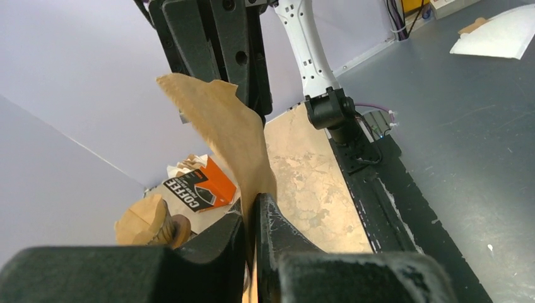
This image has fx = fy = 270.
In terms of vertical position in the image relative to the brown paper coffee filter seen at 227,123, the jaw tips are further down.
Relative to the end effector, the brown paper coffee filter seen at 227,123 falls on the left.
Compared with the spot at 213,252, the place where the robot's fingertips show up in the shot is higher.
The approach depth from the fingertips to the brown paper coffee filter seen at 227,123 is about 1.1 centimetres.
